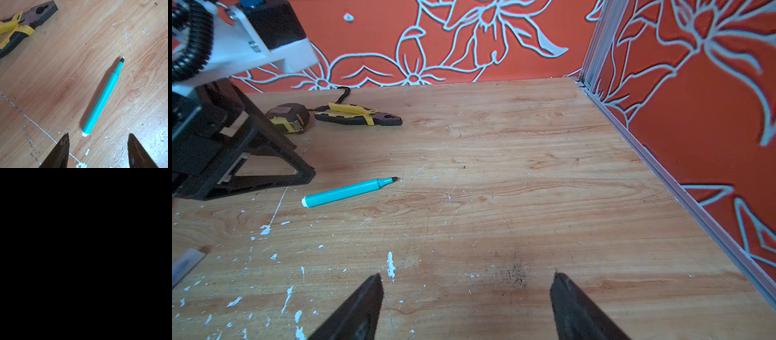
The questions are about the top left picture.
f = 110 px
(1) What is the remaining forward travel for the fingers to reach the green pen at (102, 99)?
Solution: 6.9 cm
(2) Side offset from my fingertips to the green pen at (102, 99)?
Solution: 1.1 cm right
